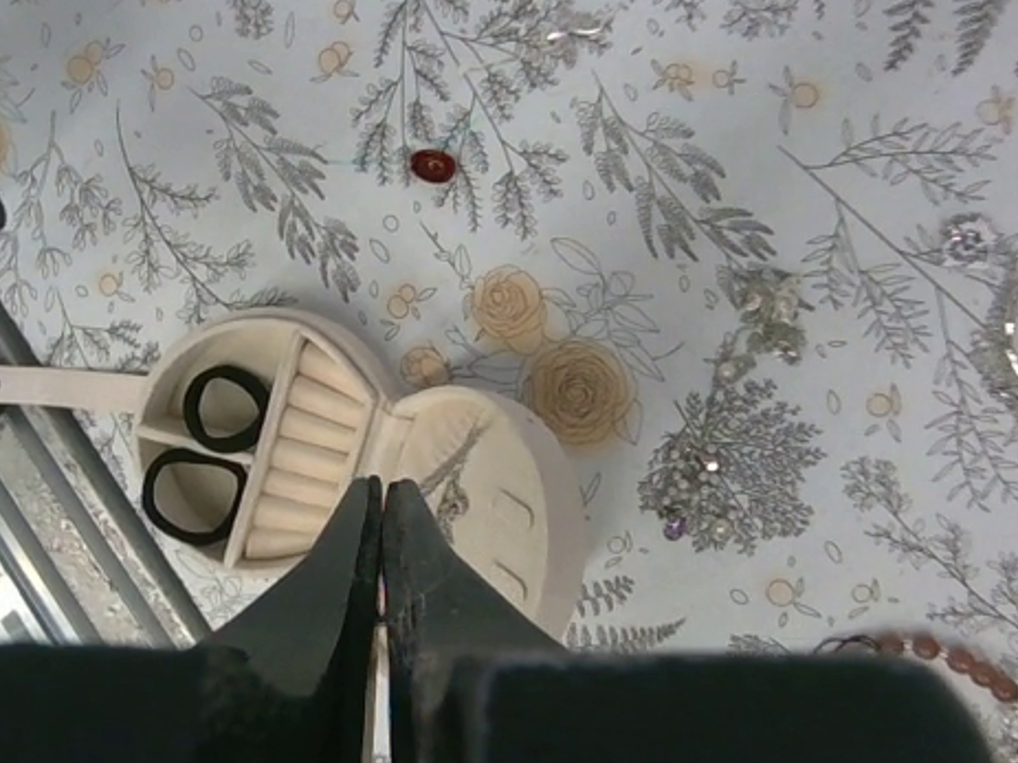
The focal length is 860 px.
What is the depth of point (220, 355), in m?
0.326
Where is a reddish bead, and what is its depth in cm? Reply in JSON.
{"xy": [434, 166], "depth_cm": 31.9}
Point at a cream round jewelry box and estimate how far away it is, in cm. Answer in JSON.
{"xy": [498, 480], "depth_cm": 27.5}
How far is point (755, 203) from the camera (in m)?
0.295
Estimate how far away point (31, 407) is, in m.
0.385
